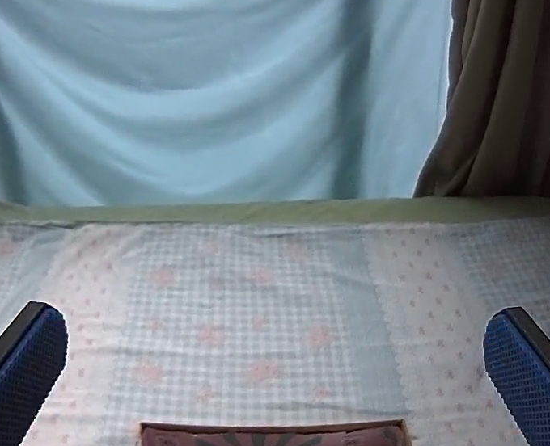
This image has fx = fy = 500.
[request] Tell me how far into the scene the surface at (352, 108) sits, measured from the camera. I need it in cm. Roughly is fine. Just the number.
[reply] 117
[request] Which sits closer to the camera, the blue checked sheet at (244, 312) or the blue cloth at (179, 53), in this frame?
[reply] blue checked sheet
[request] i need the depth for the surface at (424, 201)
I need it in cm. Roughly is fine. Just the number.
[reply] 105
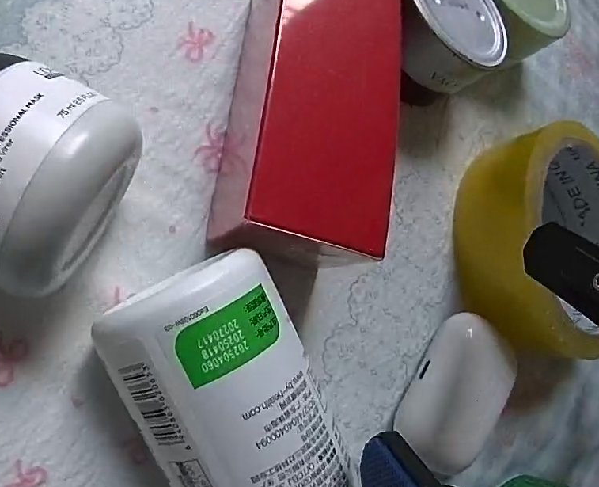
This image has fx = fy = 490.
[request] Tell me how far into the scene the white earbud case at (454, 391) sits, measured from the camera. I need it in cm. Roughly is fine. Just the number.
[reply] 16
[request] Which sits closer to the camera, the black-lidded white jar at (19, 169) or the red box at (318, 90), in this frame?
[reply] black-lidded white jar
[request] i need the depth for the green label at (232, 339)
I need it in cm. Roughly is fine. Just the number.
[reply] 10
